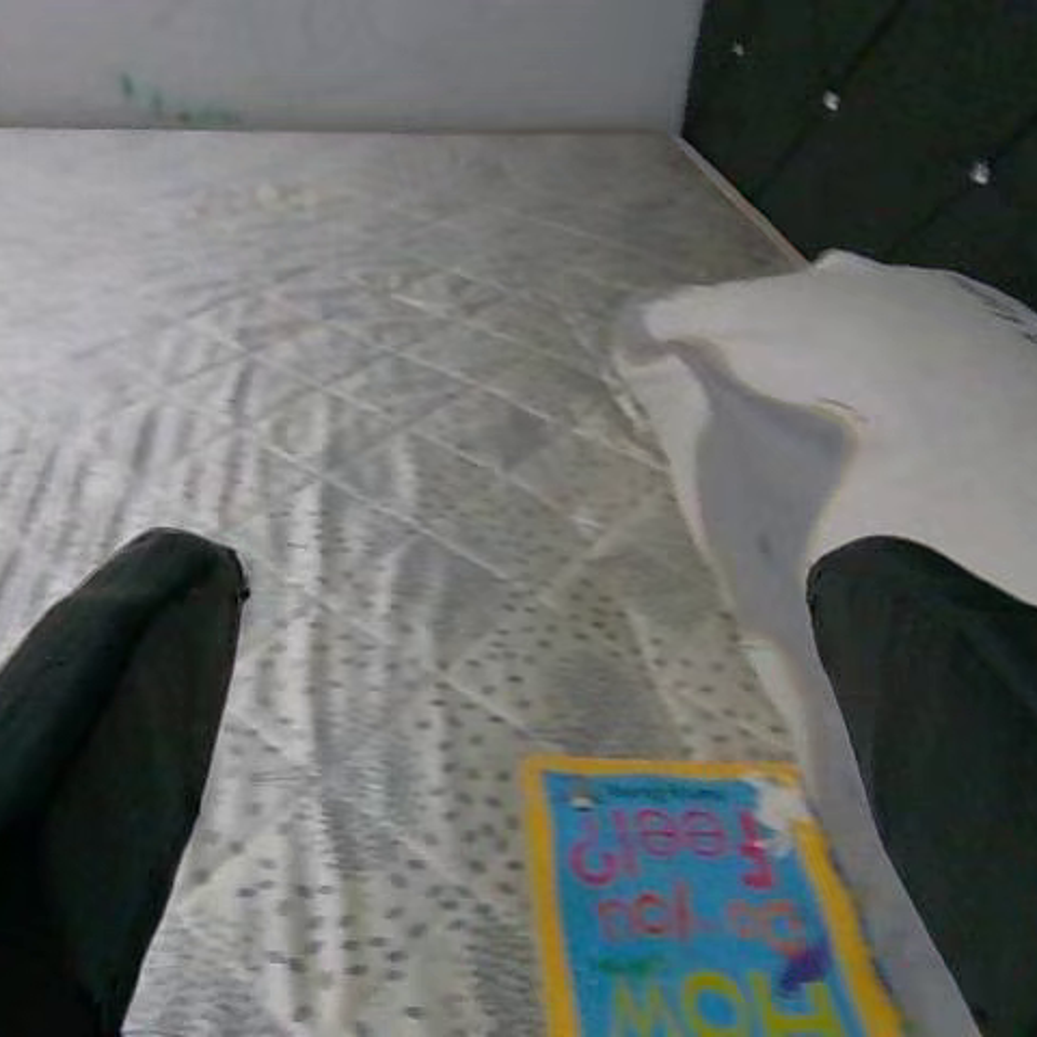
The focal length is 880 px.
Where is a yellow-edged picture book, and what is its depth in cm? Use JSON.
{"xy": [698, 908], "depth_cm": 44.1}
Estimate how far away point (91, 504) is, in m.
0.654
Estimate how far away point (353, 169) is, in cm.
122.9
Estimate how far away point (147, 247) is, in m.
1.005
